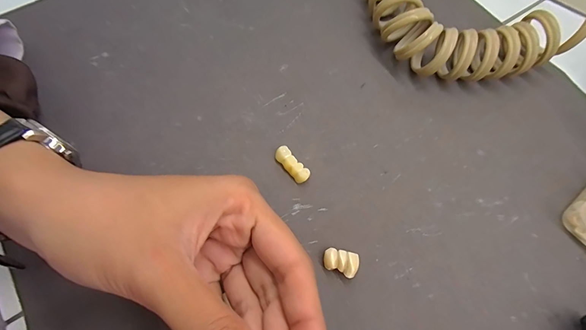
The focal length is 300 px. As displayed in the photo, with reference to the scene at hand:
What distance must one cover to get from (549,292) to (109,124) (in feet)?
0.98

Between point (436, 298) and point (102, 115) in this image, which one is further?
point (102, 115)

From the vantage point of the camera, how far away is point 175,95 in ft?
0.73

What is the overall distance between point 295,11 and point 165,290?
23.1 cm

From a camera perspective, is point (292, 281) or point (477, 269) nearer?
point (292, 281)

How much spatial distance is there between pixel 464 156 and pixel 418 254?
7.6 cm

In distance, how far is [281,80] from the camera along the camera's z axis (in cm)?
23.1

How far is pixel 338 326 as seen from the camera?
0.17 m

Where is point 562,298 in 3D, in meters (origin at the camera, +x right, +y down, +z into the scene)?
(0.158, 0.079, 0.179)

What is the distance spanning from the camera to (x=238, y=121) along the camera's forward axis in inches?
8.60

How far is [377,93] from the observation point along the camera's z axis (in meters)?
0.23

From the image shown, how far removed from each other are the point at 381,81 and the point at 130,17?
0.21 metres

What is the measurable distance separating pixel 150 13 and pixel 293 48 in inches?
4.86

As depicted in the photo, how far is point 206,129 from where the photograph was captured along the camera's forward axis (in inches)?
8.46

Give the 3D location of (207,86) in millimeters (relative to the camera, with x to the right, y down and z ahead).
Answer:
(-64, -58, 228)

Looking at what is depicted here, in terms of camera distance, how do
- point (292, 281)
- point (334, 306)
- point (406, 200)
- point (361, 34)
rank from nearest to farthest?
point (292, 281) < point (334, 306) < point (406, 200) < point (361, 34)

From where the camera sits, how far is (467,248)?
7.45 inches

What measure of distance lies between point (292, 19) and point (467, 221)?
0.659 feet

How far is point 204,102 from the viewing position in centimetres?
22.2

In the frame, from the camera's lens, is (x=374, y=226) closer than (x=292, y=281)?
No

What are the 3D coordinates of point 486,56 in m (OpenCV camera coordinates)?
(0.132, -0.074, 0.207)

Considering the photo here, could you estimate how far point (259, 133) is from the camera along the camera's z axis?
0.21 meters

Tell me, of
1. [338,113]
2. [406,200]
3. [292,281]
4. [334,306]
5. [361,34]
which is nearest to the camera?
[292,281]
